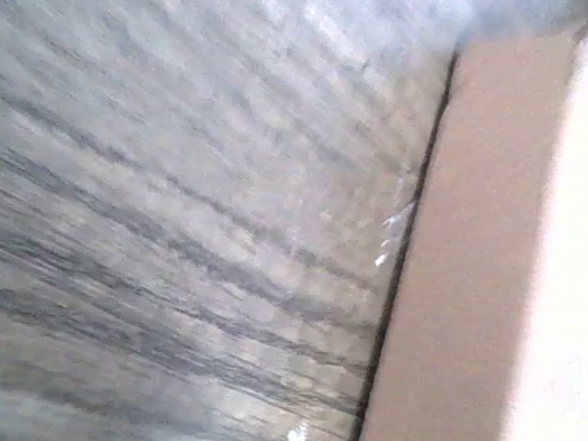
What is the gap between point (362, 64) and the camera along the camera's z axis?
14.5cm

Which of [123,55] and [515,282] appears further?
[515,282]

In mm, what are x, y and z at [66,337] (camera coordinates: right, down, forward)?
(-35, 18, 91)

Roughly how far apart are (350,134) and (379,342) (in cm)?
5.0

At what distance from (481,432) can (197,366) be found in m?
0.06

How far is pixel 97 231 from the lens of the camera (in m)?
0.10

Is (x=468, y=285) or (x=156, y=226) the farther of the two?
(x=468, y=285)

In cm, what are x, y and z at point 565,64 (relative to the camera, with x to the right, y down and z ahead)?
(6.3, -3.6, 15.0)

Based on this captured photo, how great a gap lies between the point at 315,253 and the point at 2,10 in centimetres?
7.5

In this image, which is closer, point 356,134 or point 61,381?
point 61,381

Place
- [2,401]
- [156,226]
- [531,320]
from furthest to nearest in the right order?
[531,320]
[156,226]
[2,401]

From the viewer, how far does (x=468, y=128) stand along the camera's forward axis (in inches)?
6.27

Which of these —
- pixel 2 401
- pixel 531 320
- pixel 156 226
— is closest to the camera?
pixel 2 401

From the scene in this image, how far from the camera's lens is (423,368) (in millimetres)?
139

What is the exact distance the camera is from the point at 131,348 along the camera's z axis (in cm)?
9.9

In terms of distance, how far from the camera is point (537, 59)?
0.15 meters

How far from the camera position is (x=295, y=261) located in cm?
12.8

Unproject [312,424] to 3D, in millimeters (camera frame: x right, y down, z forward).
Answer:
(4, 45, 131)

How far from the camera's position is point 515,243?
140 mm

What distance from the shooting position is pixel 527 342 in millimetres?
132

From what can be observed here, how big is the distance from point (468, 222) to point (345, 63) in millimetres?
47

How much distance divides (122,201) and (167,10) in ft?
0.11

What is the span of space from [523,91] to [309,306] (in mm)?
75
